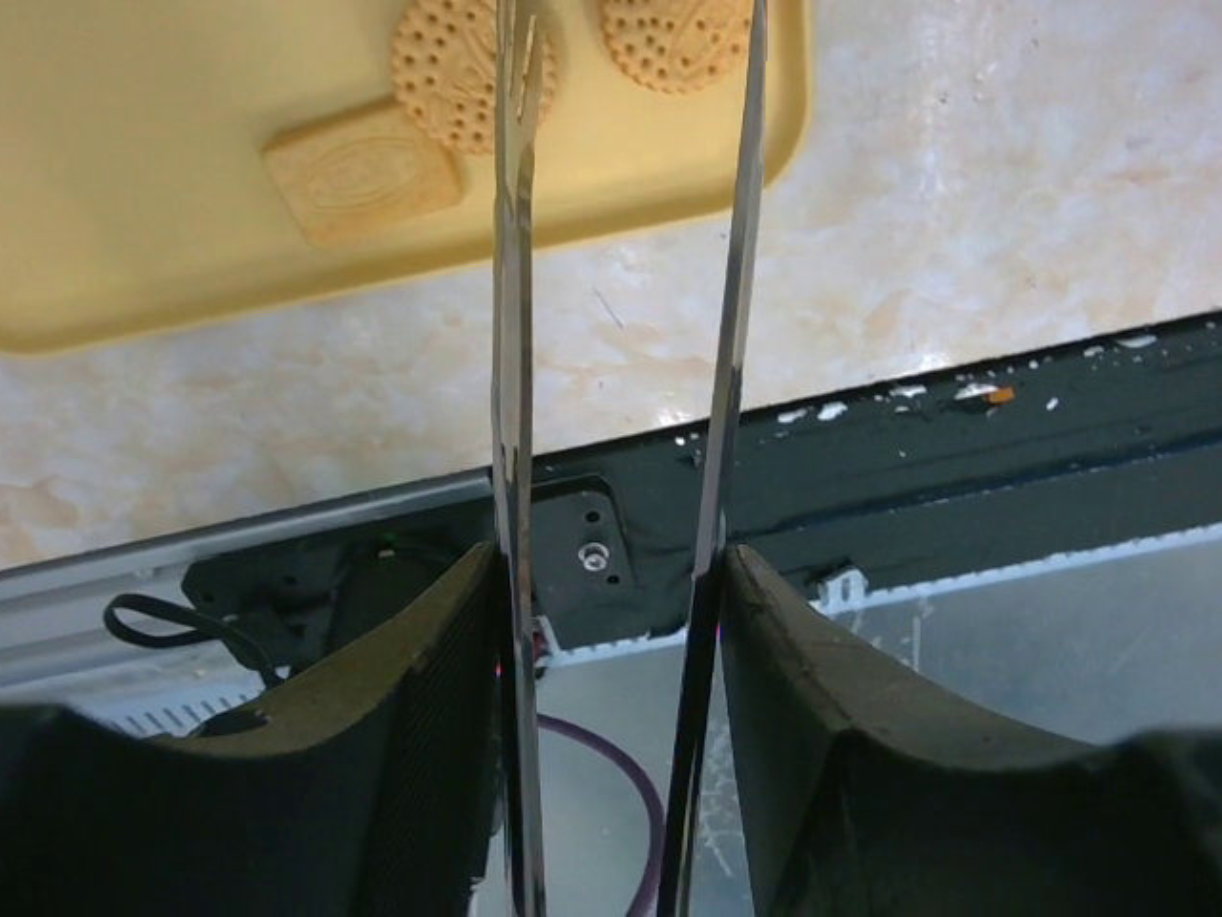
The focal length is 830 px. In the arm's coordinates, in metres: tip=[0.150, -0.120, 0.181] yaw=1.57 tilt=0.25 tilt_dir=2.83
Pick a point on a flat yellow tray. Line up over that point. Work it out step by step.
Flat yellow tray: at (73, 172)
Where the gripper would land: (574, 231)
Error right in the picture ≈ -0.160 m
Error up in the picture ≈ 0.024 m
Picture right, in the arm's axes = (cos(yaw), sin(yaw)) = (cos(1.57), sin(1.57)) = (0.001, 1.000)
Picture up, in the arm's axes = (-sin(yaw), cos(yaw)) = (-1.000, 0.001)
Move = error right × picture right + error up × picture up = -0.160 × (0.001, 1.000) + 0.024 × (-1.000, 0.001) = (-0.024, -0.160) m
Target = tip + move = (0.150, -0.120) + (-0.024, -0.160) = (0.126, -0.280) m
Distance to move = √((-0.024)² + (-0.160)²) = 0.162 m
Lined up before moving (within 0.02 m)? 0.162 ≥ 0.02, so no
